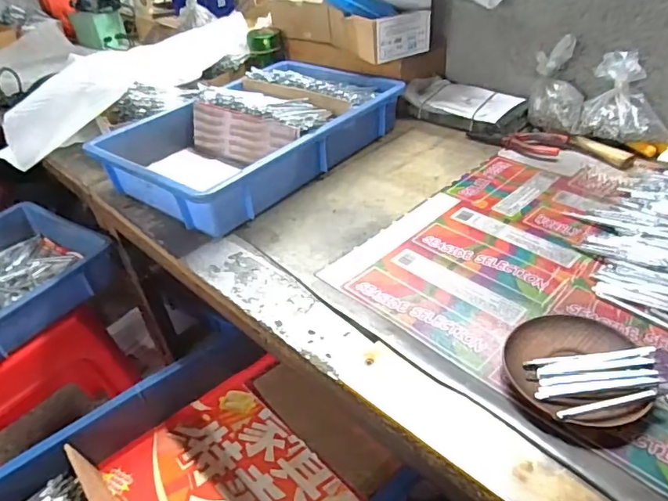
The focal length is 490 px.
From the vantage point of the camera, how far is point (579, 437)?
0.38m

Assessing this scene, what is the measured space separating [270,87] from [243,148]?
0.15m

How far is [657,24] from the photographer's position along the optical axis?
0.68 meters

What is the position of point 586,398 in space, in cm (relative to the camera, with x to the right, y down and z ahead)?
(20.2, 11.8, 39.4)

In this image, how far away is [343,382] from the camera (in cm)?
44.0

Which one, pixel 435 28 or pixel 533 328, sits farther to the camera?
pixel 435 28

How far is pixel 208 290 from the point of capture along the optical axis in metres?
0.57

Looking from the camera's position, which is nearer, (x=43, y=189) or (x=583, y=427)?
(x=583, y=427)

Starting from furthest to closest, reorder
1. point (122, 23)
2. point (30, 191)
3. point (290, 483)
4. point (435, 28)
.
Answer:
1. point (122, 23)
2. point (30, 191)
3. point (435, 28)
4. point (290, 483)

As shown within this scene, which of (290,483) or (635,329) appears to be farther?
(290,483)

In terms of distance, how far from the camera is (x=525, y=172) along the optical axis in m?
0.71

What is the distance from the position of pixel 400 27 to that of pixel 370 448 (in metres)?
0.65

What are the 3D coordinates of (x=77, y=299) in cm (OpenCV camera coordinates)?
(-40.7, 7.8, 78.7)

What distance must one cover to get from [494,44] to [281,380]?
2.114 feet

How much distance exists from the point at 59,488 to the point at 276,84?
656mm

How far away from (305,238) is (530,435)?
344 mm

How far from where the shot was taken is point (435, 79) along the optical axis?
36.07 inches

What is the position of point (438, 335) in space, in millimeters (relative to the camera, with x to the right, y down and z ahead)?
(100, 81, 474)

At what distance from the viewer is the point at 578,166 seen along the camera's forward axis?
2.312 feet

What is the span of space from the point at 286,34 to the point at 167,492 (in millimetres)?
864

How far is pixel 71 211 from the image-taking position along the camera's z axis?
120.4 centimetres

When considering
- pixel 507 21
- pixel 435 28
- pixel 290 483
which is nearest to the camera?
pixel 290 483

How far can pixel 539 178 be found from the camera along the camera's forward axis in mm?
693
